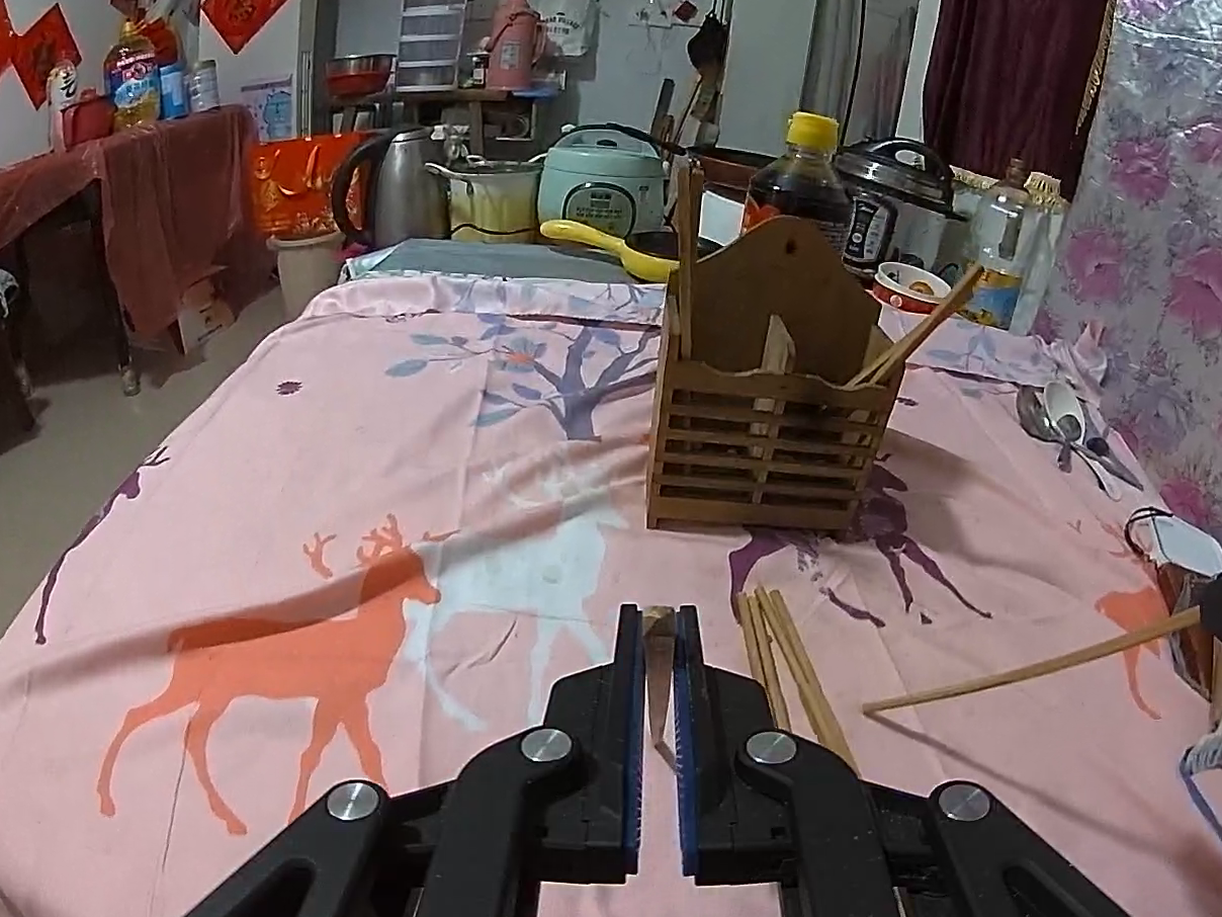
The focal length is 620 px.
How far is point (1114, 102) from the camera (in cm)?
55.7
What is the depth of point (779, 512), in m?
0.41
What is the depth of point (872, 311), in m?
0.39
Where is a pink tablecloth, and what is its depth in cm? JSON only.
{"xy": [302, 509], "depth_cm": 36.7}
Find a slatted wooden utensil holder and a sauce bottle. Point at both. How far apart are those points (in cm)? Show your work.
Slatted wooden utensil holder: pixel (763, 428), depth: about 37.6 cm
Sauce bottle: pixel (798, 185), depth: about 36.7 cm
Offset in the image plane: about 16.1 cm
Depth offset = 37.6 - 36.7 = 0.9 cm
Distance = sqrt(offset in the image plane^2 + depth offset^2) = sqrt(16.1^2 + 0.9^2) = 16.1 cm
